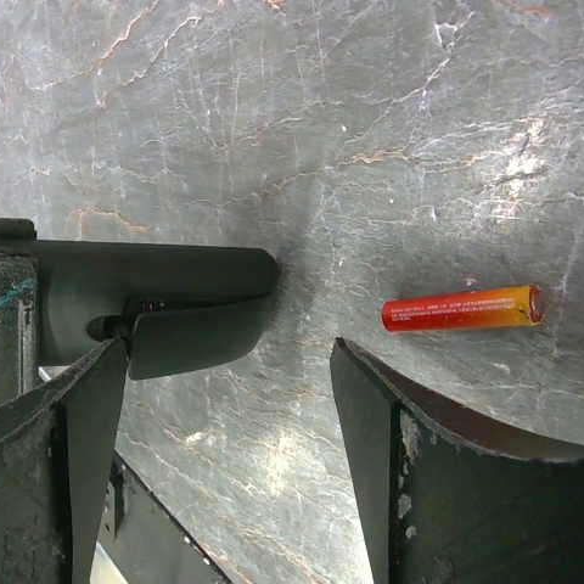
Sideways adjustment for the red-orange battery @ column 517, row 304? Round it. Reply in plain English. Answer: The sideways correction needed to align the end effector with the red-orange battery @ column 517, row 304 is 0.07 m to the right.
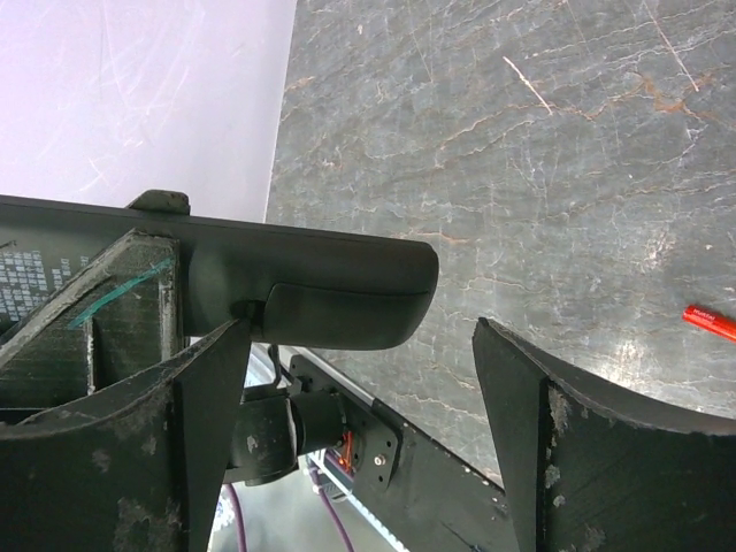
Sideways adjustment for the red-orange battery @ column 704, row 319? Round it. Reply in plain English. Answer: The sideways correction needed to align the end effector with the red-orange battery @ column 704, row 319 is 0.19 m to the right.
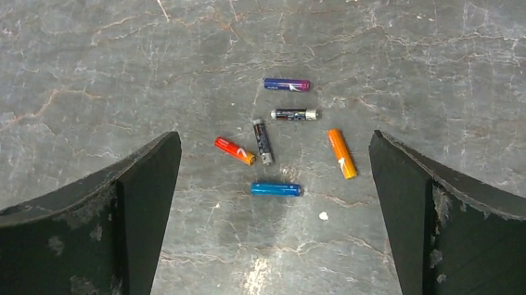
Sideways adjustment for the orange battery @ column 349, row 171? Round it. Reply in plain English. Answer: The sideways correction needed to align the end effector with the orange battery @ column 349, row 171 is 0.06 m to the right.
